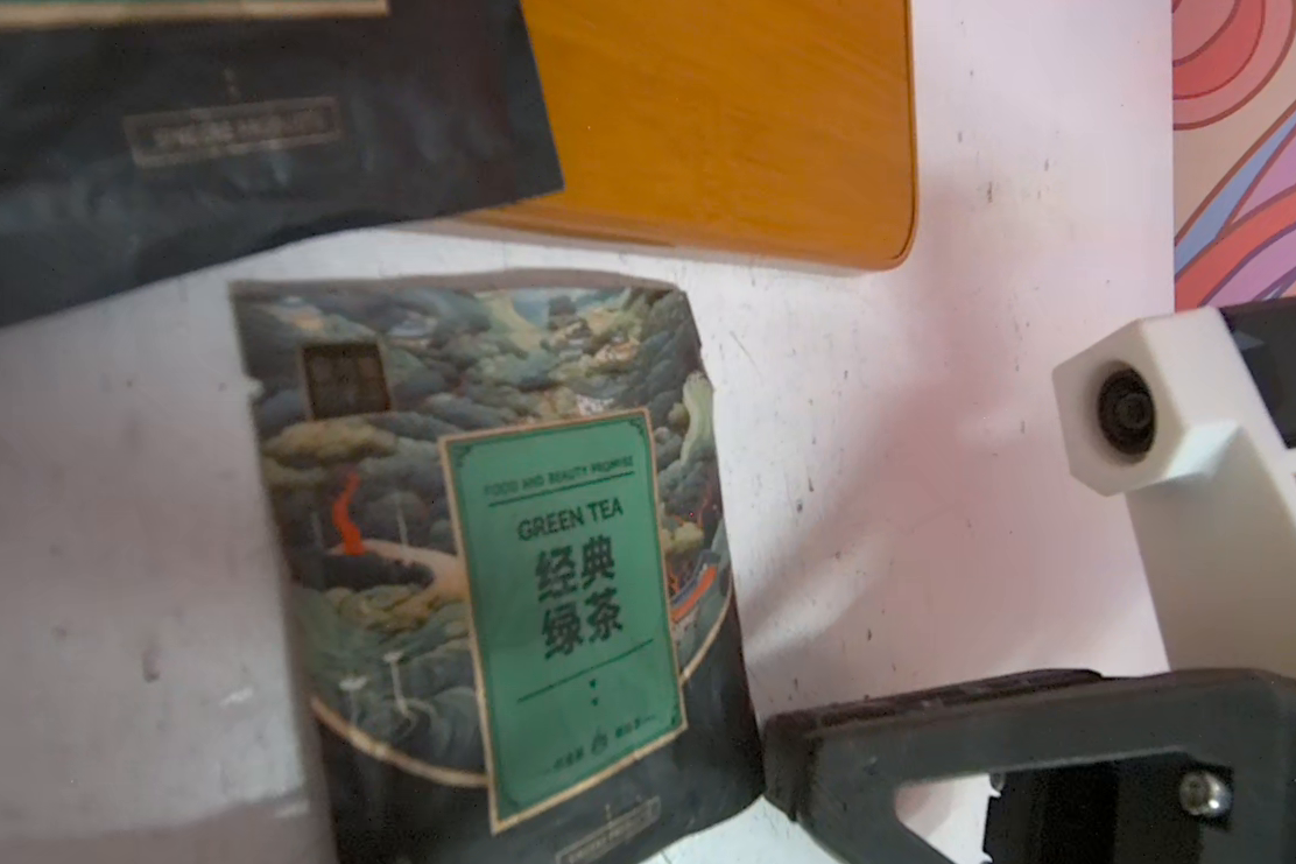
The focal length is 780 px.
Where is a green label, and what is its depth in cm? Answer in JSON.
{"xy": [551, 486], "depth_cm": 11.5}
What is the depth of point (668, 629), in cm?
13.2
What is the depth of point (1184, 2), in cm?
53.0
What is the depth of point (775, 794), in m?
0.150
